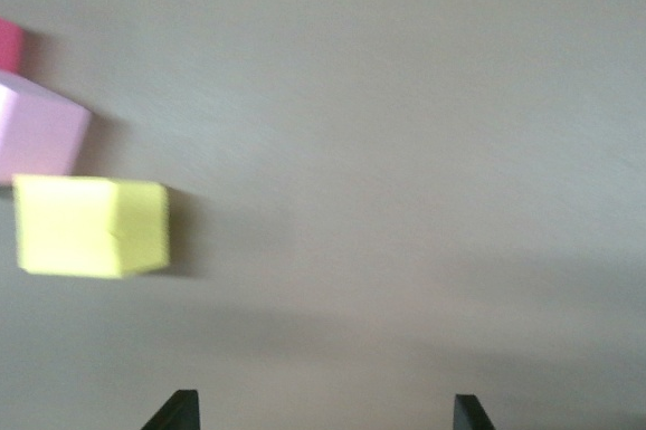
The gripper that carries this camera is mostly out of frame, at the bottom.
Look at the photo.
<question>right of the claw: the pink block at (39, 125)? Return a boolean.</question>
<answer>false</answer>
<question>Before grasping, in my camera's picture, do I need to go up or down to point straight at the yellow block at (84, 226)?</question>
<answer>It's up.</answer>
<question>can u tell if the yellow block at (84, 226) is left or right of gripper</question>
<answer>Left!</answer>
